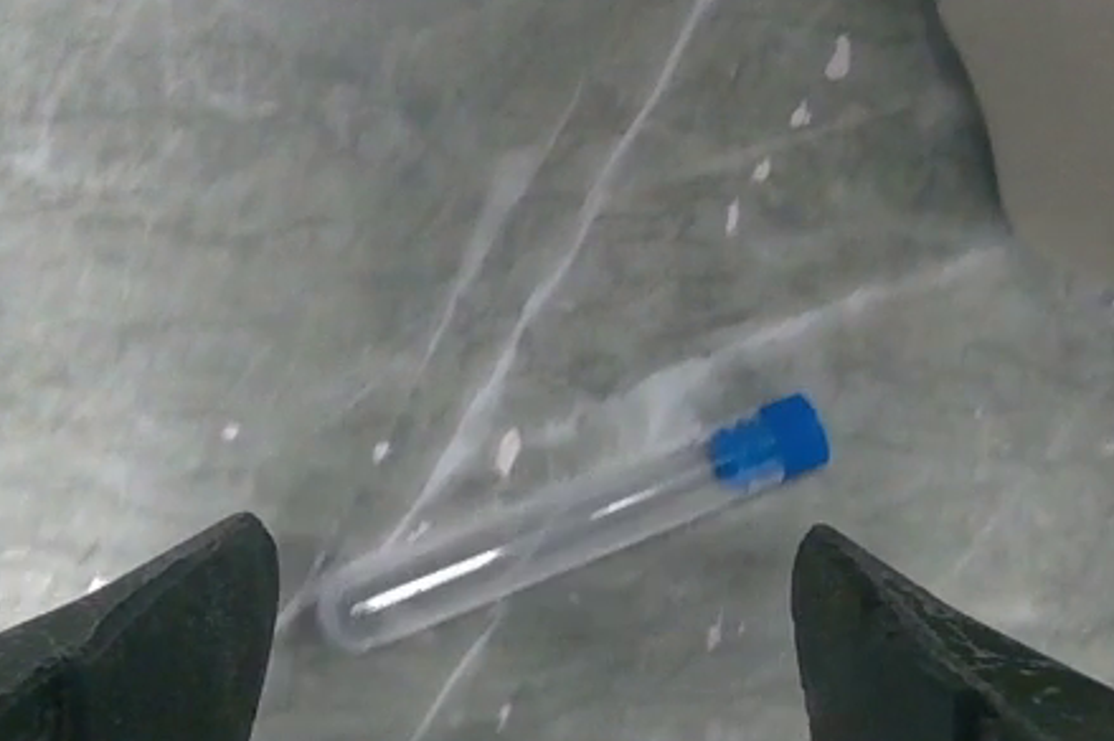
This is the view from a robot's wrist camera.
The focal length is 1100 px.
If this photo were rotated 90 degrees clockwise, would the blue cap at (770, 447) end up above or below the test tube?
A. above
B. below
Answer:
B. below
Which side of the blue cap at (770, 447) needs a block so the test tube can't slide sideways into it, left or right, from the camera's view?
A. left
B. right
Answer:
A. left
